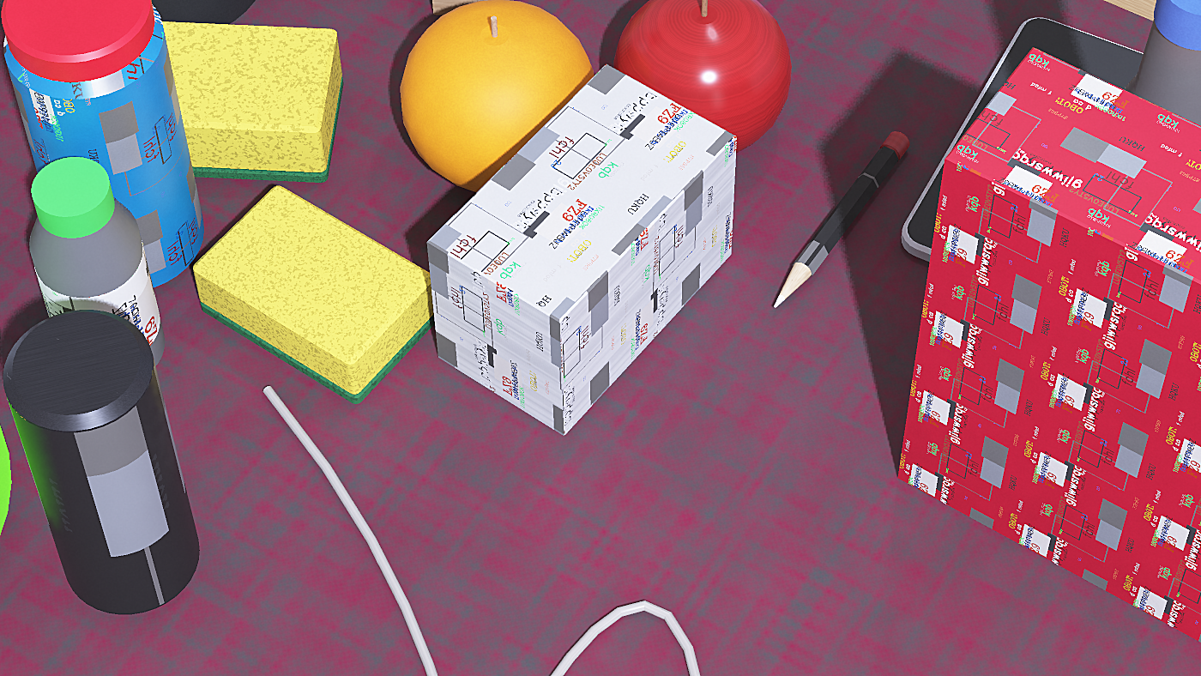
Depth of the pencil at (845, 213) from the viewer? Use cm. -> About 113.5 cm.
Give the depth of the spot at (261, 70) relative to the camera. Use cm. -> About 115.0 cm.
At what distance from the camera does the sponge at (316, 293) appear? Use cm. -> About 108.5 cm from the camera.
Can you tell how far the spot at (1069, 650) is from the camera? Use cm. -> 101.9 cm.
